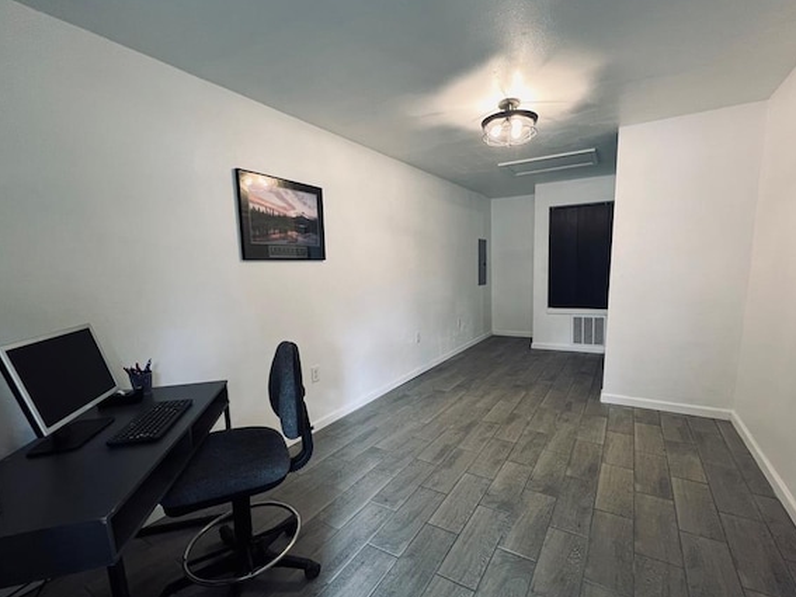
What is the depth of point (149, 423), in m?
1.400
